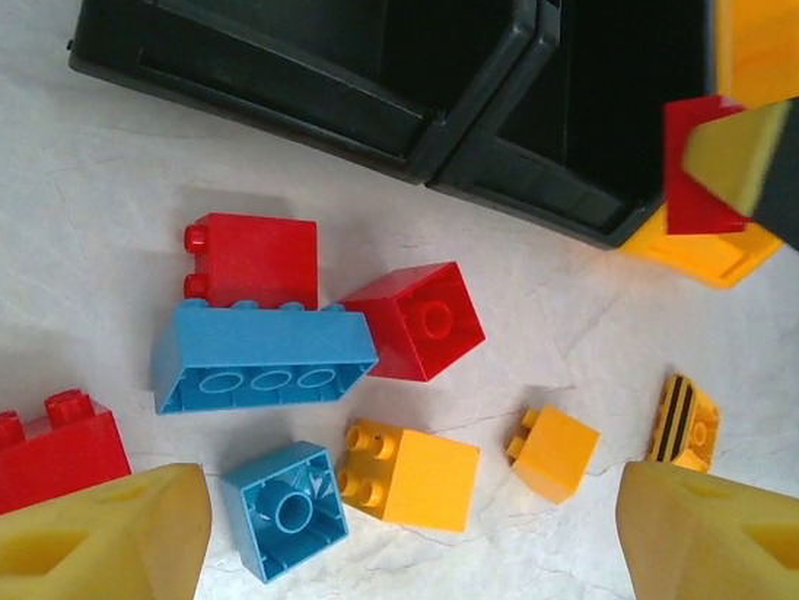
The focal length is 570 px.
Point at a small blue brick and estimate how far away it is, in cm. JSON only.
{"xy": [285, 507], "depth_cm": 18.7}
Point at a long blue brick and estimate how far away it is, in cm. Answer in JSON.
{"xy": [260, 358], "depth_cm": 16.8}
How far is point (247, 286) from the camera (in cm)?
18.7
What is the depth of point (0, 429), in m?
0.136
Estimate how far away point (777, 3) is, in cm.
34.9
